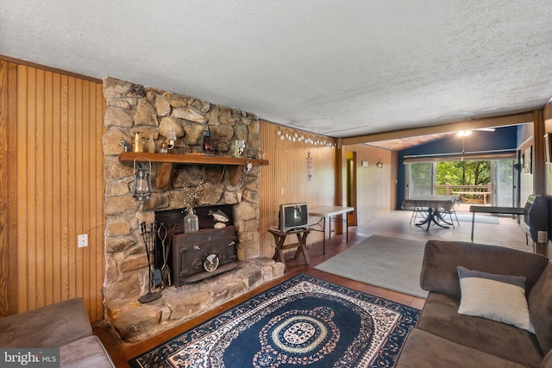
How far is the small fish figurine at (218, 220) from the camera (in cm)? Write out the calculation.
Opposite edges: (207, 215), (226, 215)
Physical span ≈ 23.7 cm
Span in pixels = 226 - 207 = 19 px
Focal length ≈ 240 px
Depth = focal length × physical span / span in pixels = 240 × 23.7 / 19 = 299.4 cm
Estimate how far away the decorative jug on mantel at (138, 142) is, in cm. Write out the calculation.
Opposite edges: (138, 131), (138, 152)
Physical span ≈ 20.2 cm
Span in pixels = 152 - 131 = 21 px
Depth = focal length × physical span / span in pixels = 240 × 20.2 / 21 = 230.9 cm
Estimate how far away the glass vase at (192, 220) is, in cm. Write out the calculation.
Opposite edges: (191, 207), (191, 233)
Physical span ≈ 28.9 cm
Span in pixels = 233 - 207 = 26 px
Depth = focal length × physical span / span in pixels = 240 × 28.9 / 26 = 266.8 cm
